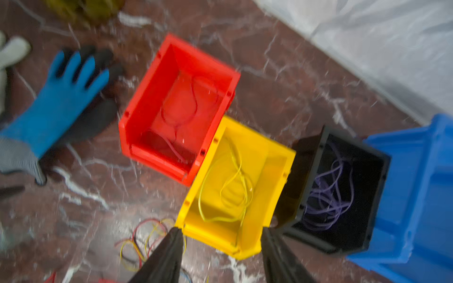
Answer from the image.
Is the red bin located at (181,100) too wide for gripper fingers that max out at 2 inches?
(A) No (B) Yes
(B)
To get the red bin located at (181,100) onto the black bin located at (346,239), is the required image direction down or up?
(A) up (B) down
(B)
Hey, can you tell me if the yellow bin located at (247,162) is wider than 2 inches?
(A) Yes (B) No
(A)
